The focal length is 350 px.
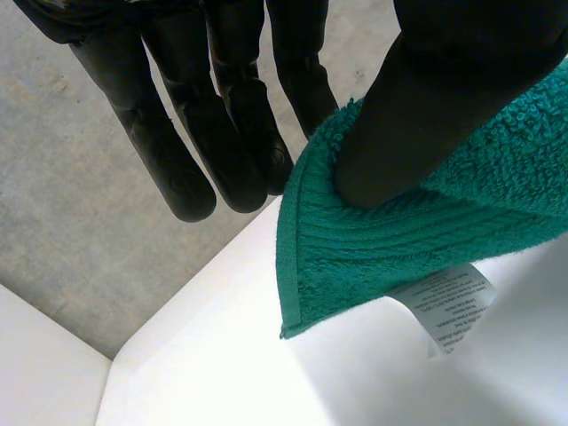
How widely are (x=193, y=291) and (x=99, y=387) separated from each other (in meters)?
0.220

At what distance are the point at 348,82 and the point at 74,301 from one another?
0.703m

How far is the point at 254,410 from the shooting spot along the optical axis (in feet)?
1.012

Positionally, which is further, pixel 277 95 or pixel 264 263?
pixel 277 95

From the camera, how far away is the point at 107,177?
63.7 centimetres

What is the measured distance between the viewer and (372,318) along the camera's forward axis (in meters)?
0.293

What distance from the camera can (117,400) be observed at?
521 mm

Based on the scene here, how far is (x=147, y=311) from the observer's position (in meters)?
0.705

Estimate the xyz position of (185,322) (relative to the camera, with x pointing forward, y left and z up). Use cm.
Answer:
(56.2, 16.0, -17.3)

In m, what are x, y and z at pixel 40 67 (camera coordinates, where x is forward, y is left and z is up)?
(0.574, 0.407, 0.246)

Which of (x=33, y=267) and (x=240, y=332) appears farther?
(x=33, y=267)

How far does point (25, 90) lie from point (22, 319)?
384 millimetres

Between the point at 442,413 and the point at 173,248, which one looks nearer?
the point at 442,413

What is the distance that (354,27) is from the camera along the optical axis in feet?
2.375

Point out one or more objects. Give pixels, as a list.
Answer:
- towel (417, 231)
- white label (444, 306)

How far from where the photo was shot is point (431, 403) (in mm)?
208

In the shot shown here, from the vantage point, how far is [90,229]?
64.4cm

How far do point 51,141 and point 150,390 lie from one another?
44.7 cm
